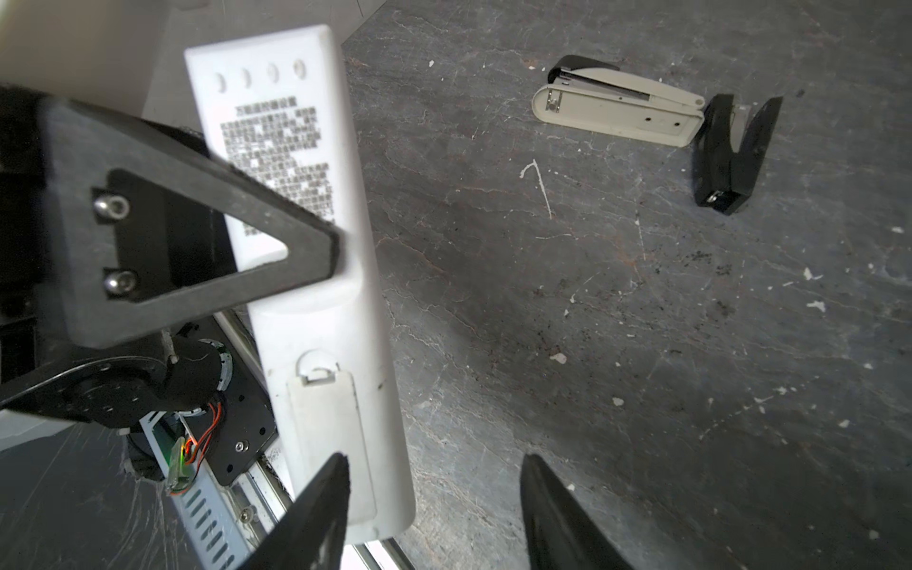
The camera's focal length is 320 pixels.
Left or right: which way must the jaws travel to line up with the battery cover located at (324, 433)?
Answer:
left
Is the stapler located on the left relative to the gripper in this image? Reply YES or NO.
Answer:
NO
Ignoring left-right and up-down, how far ahead of the fingers along the tool axis is the stapler, in centimetres? No need to be exact. Leave out the unit.
Answer:
29
What's the spacing between the jaw tips and the remote control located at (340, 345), in centimetres? No need to be exact. Leave out the unit.
Answer:
5
Give me the range from the camera to the battery cover. Answer in centimetres. No need to be exact. Leave out the unit.
Answer:
12
I'd like to know the vertical offset, gripper frame, from my fingers' line to the stapler. Answer in centimetres. No need to be exact. Leave out the unit. Count down as positive.
Answer:
-9
